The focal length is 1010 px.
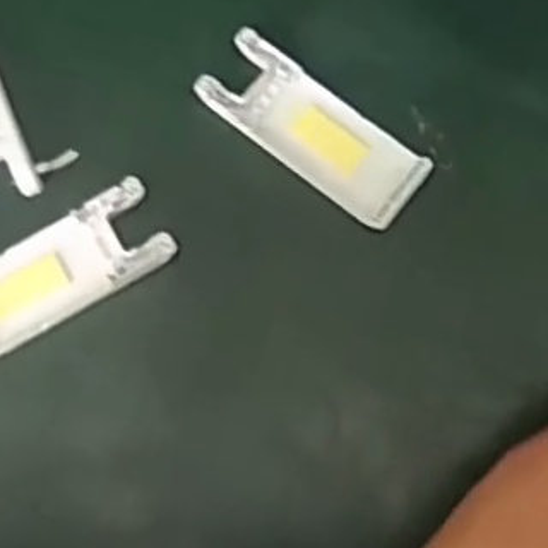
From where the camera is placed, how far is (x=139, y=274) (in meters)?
0.44

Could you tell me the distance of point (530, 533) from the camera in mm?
323

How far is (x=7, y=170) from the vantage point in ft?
1.50

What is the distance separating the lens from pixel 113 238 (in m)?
0.45

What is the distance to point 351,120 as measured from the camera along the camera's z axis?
45.4 cm

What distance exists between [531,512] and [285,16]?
25.3cm

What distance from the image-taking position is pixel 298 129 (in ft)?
1.48

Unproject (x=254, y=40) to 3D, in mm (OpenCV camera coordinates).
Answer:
(-9, -107, 456)

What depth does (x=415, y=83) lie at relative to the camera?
48.6 cm

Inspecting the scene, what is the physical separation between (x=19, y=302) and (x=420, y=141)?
19.3 centimetres

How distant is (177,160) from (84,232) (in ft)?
0.18

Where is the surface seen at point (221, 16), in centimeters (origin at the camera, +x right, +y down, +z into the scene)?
(-2.5, -12.1, 46.8)

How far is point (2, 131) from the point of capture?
0.45 meters

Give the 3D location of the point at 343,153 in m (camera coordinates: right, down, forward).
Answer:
(0.031, -0.054, 0.450)

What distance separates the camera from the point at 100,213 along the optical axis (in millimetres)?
445
